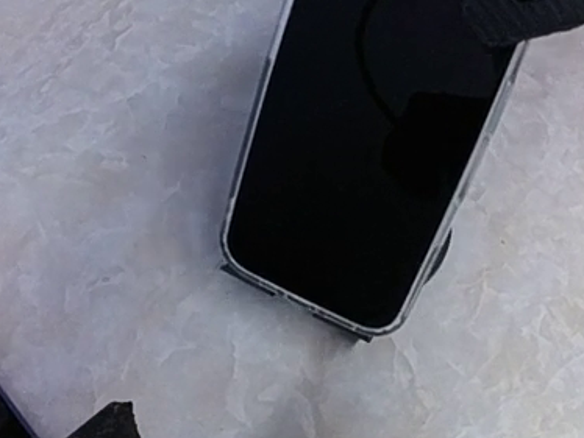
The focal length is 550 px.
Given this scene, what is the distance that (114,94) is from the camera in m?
0.302

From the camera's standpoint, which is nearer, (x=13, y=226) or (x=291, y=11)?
(x=291, y=11)

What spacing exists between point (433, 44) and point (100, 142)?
0.190 metres

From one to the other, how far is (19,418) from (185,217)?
4.64 inches

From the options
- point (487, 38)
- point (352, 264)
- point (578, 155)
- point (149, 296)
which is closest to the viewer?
point (487, 38)

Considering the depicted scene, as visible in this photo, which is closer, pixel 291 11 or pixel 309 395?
pixel 291 11

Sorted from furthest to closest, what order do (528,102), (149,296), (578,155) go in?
(528,102) → (578,155) → (149,296)

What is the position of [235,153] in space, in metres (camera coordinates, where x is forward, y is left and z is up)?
(0.280, 0.029, 0.033)

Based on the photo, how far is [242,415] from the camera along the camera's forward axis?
204 millimetres

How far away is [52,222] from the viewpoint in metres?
0.250

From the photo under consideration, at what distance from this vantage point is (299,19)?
0.176 metres

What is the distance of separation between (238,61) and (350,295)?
0.585 ft

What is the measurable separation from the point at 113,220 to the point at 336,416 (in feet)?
0.440

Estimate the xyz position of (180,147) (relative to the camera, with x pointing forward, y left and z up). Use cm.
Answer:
(28.1, 5.8, 3.6)

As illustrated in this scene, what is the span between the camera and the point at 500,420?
20.2 centimetres

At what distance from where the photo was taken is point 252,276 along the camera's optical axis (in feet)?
0.731

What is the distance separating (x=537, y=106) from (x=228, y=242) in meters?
0.214

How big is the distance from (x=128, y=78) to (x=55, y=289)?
0.139 metres

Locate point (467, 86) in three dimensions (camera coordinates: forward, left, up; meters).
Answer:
(0.161, -0.054, 0.041)

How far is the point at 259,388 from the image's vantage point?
21.0cm

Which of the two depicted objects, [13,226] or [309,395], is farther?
[13,226]

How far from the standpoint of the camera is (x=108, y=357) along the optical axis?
21.4 cm

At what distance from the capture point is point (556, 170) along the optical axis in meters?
0.282
